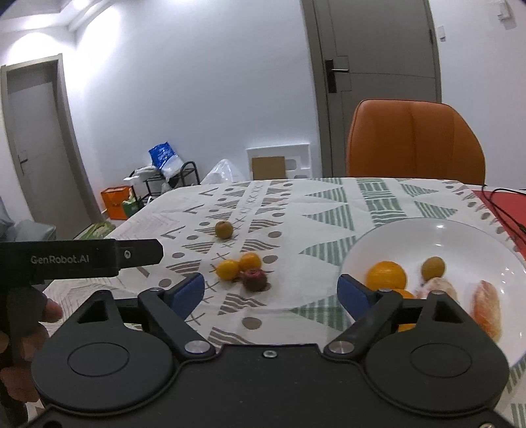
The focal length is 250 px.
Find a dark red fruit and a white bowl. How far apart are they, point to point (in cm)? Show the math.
Dark red fruit: pixel (254, 279), depth ≈ 24.3 cm
White bowl: pixel (460, 237), depth ≈ 21.7 cm
Difference in the image plane ≈ 23.7 cm
Depth difference = 24.3 − 21.7 = 2.6 cm
Straight-line distance = √(difference in the image plane² + depth difference²) = √(23.7² + 2.6²) = 23.8 cm
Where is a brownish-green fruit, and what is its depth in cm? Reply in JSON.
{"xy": [224, 229], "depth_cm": 33.7}
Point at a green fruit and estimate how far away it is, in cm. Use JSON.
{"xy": [433, 268], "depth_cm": 19.7}
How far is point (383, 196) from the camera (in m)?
0.38
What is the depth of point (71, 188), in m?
1.96
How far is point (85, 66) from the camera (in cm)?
161.8
